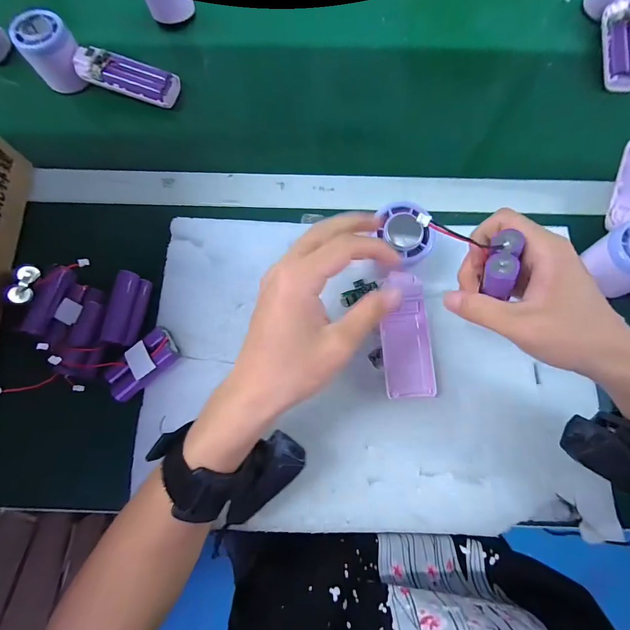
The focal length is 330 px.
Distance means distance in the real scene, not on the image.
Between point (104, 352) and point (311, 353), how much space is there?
0.24m

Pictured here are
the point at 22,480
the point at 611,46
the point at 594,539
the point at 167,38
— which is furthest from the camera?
the point at 167,38

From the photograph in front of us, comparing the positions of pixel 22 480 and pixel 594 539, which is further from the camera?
pixel 22 480

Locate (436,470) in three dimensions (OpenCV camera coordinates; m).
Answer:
(0.104, 0.133, 0.278)

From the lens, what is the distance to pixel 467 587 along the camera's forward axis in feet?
0.95

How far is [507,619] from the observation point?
0.22 meters

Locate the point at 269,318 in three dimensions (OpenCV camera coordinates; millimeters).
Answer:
(-26, 2, 192)

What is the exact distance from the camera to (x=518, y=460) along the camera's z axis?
28.0 centimetres

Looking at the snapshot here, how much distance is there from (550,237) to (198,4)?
21.03 inches

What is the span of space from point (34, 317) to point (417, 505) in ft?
1.21

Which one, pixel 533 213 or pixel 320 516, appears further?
pixel 533 213

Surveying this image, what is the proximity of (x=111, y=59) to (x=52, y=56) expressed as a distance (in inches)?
2.36

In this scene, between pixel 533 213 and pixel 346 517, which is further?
pixel 533 213

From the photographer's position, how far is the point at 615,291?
0.31 m

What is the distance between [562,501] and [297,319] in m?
0.28

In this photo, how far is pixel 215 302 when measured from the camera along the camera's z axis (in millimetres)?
331

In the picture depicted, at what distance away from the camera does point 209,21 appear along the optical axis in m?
0.48

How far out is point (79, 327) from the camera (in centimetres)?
30.0

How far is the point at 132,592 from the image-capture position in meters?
0.20

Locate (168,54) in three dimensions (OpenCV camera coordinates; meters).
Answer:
(-0.198, -0.352, 0.462)

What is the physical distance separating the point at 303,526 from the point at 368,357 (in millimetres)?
153

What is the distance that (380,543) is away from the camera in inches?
11.69

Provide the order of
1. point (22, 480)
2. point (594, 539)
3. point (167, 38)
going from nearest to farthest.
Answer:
point (594, 539), point (22, 480), point (167, 38)
